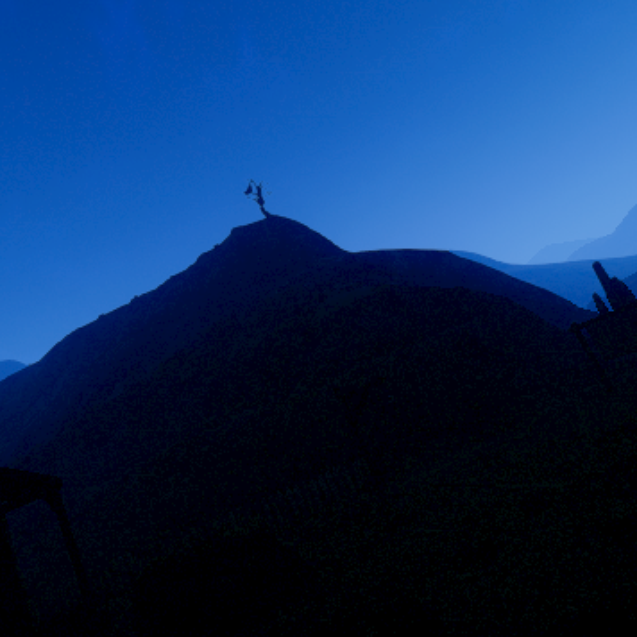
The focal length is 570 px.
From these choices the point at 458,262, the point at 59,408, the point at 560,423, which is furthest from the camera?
the point at 458,262

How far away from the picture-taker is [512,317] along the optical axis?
80.4 ft

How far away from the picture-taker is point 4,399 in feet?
183

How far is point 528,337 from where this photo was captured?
2380 centimetres

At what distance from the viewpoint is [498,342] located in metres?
23.0

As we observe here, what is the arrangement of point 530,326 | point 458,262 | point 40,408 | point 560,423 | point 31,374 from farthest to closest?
point 31,374
point 40,408
point 458,262
point 530,326
point 560,423

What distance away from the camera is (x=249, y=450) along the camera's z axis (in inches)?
784

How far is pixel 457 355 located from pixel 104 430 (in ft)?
63.2

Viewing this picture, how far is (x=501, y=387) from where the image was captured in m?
20.7

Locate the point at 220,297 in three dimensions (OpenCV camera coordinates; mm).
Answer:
(-7624, -1612, 44171)

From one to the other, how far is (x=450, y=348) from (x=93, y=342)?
4104 centimetres

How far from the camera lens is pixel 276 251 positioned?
1842 inches

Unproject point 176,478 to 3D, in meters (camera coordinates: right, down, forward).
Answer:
(-5.22, 5.88, 20.63)

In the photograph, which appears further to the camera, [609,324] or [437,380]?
[437,380]

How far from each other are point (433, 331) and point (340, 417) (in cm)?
688

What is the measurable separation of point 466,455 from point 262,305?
868 inches

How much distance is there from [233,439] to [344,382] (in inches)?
179

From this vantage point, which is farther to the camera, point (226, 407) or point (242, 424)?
point (226, 407)

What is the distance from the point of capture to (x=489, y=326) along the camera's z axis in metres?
23.7

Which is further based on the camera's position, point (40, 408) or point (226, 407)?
point (40, 408)

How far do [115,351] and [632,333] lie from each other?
36.8m

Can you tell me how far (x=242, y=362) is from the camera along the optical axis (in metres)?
27.5

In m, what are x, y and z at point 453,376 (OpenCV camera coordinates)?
(4.66, 2.02, 20.50)
